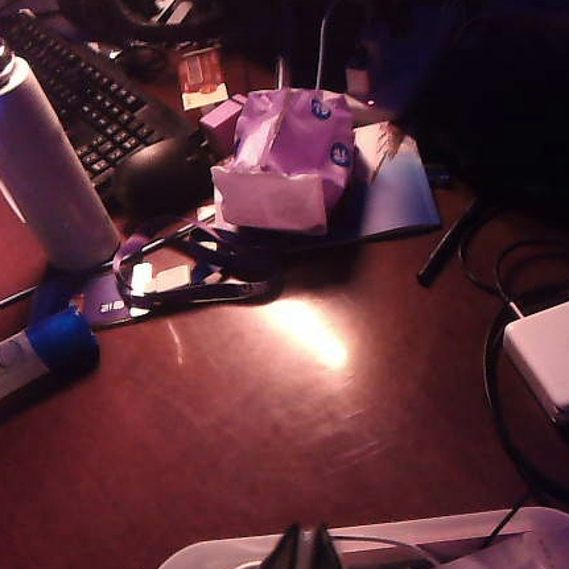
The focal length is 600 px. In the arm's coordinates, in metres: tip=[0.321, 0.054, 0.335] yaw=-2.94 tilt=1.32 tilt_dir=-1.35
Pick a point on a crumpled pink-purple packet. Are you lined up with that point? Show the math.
Crumpled pink-purple packet: pixel (287, 157)
Spot straight below the gripper: below the picture
Offset right in the picture ~ -0.081 m
Offset up in the picture ~ 0.401 m
Picture right, in the arm's axes = (cos(yaw), sin(yaw)) = (cos(-2.94), sin(-2.94)) = (-0.980, -0.200)
Picture up, in the arm's axes = (-sin(yaw), cos(yaw)) = (0.200, -0.980)
Move = offset right * picture right + offset up * picture up = -0.081 * (-0.980, -0.200) + 0.401 * (0.200, -0.980) = (0.160, -0.377) m
New position = tip + move = (0.321, 0.054) + (0.160, -0.377) = (0.481, -0.323) m
Length of the move = sqrt(0.160**2 + (-0.377)**2) = 0.410 m
Lined up (within 0.02 m)? 0.410 >= 0.02, so no
